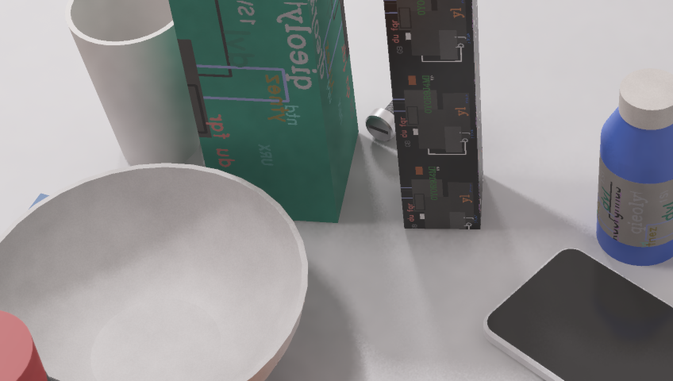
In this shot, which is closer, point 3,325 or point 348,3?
point 3,325

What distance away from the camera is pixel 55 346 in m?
0.763

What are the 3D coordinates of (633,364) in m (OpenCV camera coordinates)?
(0.145, 0.085, 0.723)

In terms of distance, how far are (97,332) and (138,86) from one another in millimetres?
135

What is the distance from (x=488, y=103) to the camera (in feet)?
2.865

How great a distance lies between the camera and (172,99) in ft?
2.699

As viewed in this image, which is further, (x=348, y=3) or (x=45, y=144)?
(x=348, y=3)

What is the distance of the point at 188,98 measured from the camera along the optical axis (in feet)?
2.739

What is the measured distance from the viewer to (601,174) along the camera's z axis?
75.2 centimetres

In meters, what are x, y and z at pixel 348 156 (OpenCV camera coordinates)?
(0.006, -0.019, 0.836)

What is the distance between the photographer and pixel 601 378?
0.719 m

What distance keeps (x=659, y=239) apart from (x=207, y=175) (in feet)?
0.776

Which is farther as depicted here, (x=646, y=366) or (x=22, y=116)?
(x=22, y=116)

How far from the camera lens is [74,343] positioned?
0.769 metres

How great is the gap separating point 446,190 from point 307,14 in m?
0.133

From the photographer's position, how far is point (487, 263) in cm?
78.7

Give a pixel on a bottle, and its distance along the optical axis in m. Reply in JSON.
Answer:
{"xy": [638, 171], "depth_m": 0.728}

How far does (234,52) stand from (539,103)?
0.215 meters
